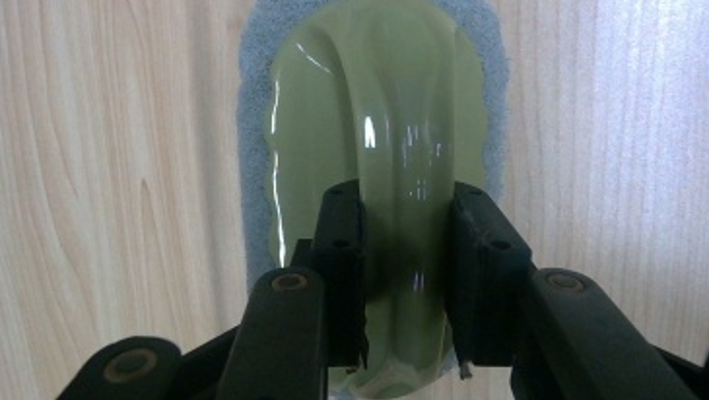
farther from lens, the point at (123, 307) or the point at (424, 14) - the point at (123, 307)
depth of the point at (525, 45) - 6.2 inches
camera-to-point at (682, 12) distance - 5.6 inches
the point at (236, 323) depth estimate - 8.6 inches
